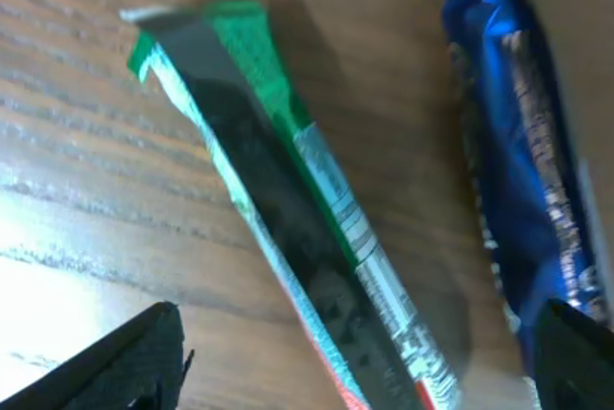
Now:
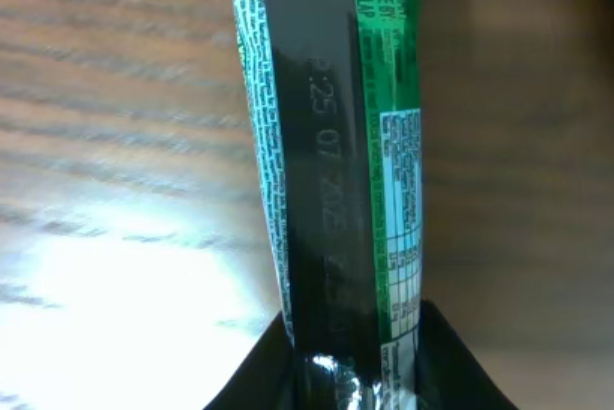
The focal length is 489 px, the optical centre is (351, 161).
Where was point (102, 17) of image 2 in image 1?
[102, 38]
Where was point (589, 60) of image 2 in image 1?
[432, 146]
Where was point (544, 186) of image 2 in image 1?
[390, 223]
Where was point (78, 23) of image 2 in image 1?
[81, 38]
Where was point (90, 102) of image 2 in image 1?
[75, 98]
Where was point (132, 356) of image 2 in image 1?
[57, 301]
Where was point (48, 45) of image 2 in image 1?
[52, 48]
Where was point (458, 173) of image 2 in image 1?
hidden
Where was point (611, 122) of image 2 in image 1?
[440, 188]
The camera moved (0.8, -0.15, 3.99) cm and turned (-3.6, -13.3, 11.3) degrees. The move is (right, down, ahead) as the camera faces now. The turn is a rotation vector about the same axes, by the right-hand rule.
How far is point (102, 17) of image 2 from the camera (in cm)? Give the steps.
In image 1: (102, 38)
Lens distortion: small
Corrected for the turn = (102, 38) rotated by (3.6, 13.3, -11.3) degrees = (209, 54)
Shift in x = 209 - 102 = 107 px
Pixels from centre = 209 - 351 = -142 px
Depth = (focal length * move right - pixels from centre * move ahead) / shift = (489 * 0.8 - (-142) * 3.99) / 107 = (391.2 - (-566.58)) / 107 = 957.78 / 107 = 9.0 cm
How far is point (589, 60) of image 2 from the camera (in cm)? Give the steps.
In image 1: (432, 146)
Lens distortion: small
Corrected for the turn = (432, 146) rotated by (3.6, 13.3, -11.3) degrees = (547, 85)
Shift in x = 547 - 589 = -42 px
Pixels from centre = 547 - 351 = 196 px
Depth = (focal length * move right - pixels from centre * move ahead) / shift = (489 * 0.8 - 196 * 3.99) / (-42) = (391.2 - 782.04) / (-42) = -390.84 / (-42) = 9.3 cm
